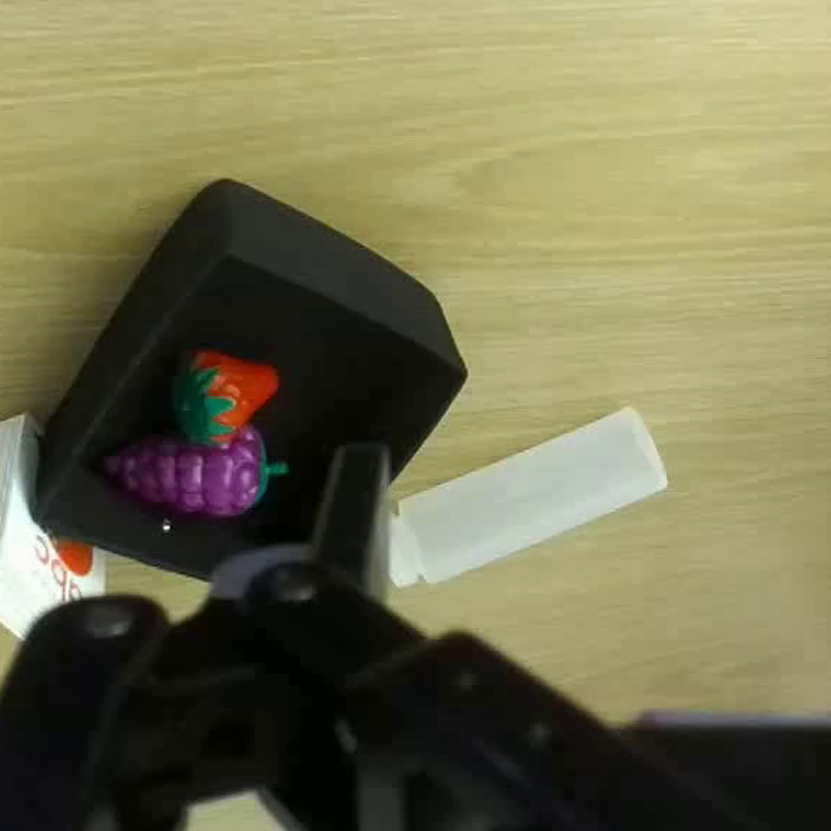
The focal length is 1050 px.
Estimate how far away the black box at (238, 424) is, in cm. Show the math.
Physical span ≈ 18.0 cm
Opposite edges: (150, 564), (355, 242)
Span in pixels = √((355 - 150)² + (564 - 242)²) = 382 px
Distance from the camera = focal length · physical span / span in pixels = 1050 · 18.0 / 382 = 49.5 cm
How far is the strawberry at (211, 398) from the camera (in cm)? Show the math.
Physical span ≈ 4.4 cm
Opposite edges: (182, 431), (246, 360)
Span in pixels = √((246 - 182)² + (431 - 360)²) = 96 px
Distance from the camera = focal length · physical span / span in pixels = 1050 · 4.4 / 96 = 48.1 cm
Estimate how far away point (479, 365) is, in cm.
57.4
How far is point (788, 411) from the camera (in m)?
0.660
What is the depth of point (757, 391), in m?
0.642
